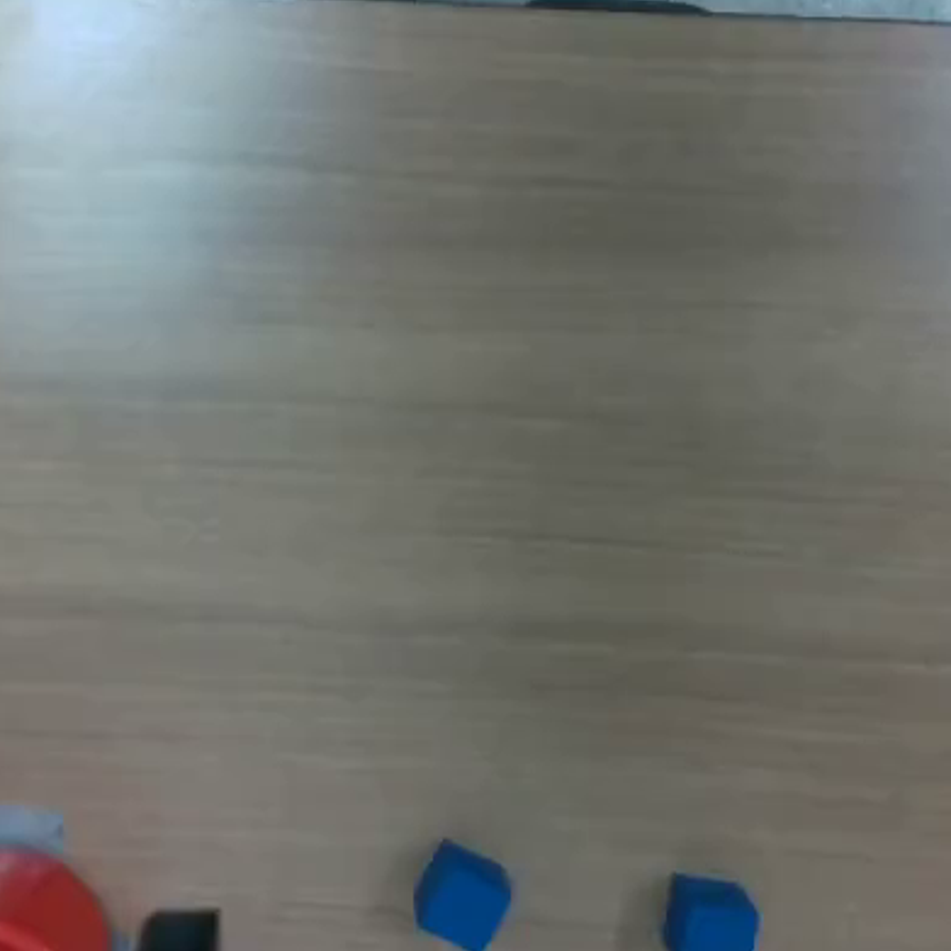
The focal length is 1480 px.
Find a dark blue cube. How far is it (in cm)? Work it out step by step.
Position in the image: (463, 891)
Edges: (421, 877), (502, 917)
Size in pixels = sqrt((502 - 421)**2 + (917 - 877)**2) = 90 px
Physical size ~ 3.1 cm
Distance = focal length * physical size / size in pixels = 1480 * 3.1 / 90 = 51.0 cm
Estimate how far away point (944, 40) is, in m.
0.505
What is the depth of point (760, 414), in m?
0.523
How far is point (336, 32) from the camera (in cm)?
50.3
